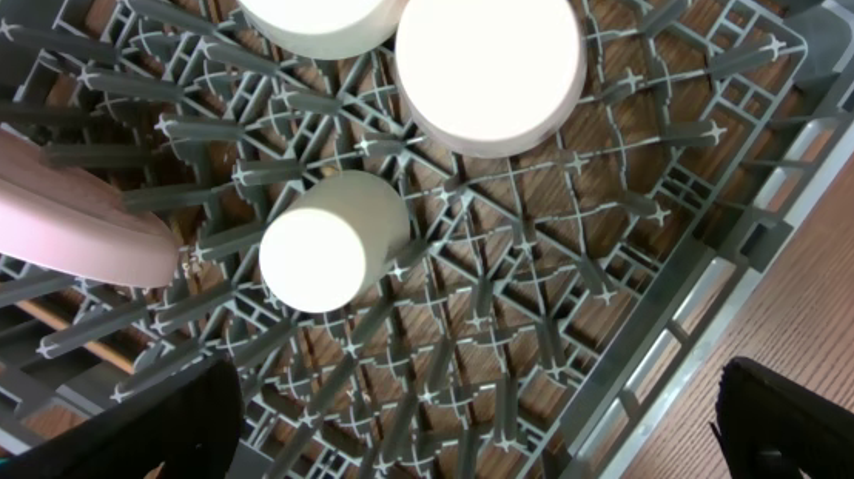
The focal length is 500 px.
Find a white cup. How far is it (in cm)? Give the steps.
Location: (333, 239)
Edge pixels: (296, 200), (372, 284)
Apparent size = sqrt((372 - 296)^2 + (284 - 200)^2) = 113 px
Real size ≈ 5.9 cm
Distance = focal length * real size / apparent size = 500 * 5.9 / 113 = 26.1 cm
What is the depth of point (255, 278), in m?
0.37
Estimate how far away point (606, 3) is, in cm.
34.2
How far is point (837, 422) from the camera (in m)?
0.07
